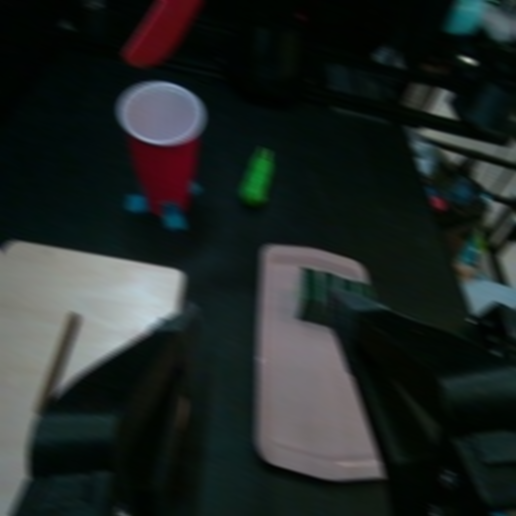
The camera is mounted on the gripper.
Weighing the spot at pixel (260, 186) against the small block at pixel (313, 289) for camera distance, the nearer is the small block at pixel (313, 289).
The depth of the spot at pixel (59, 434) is 0.069 m.
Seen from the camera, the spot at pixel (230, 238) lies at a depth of 0.464 m.
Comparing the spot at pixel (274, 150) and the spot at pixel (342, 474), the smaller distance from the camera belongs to the spot at pixel (342, 474).
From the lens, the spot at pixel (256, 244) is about 0.468 m away.
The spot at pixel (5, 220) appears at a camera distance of 0.414 m.
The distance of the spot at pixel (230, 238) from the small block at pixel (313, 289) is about 0.139 m.
